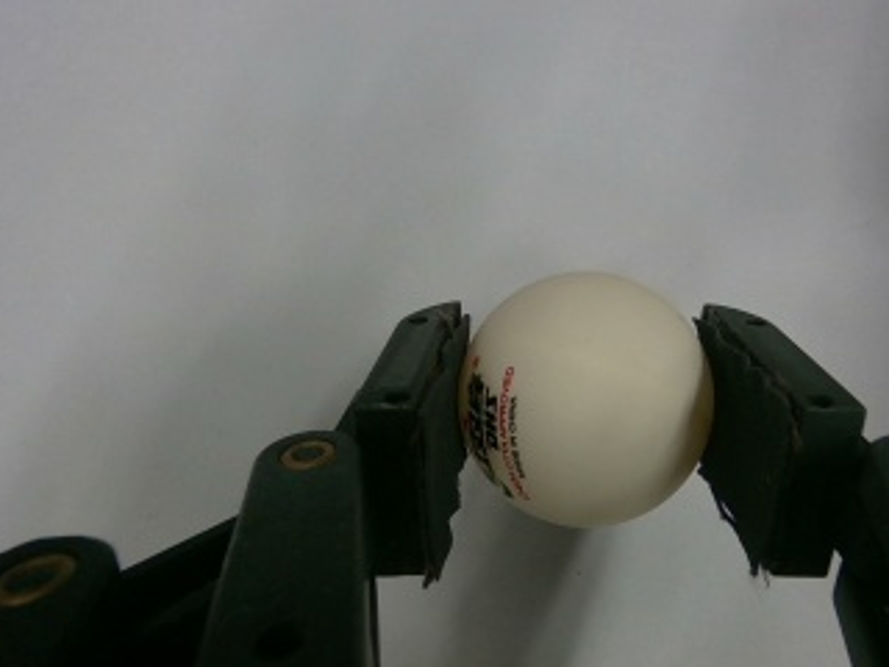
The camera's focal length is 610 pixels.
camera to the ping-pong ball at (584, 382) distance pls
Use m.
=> 0.069 m.
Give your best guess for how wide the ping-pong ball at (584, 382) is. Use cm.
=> 3.2 cm.
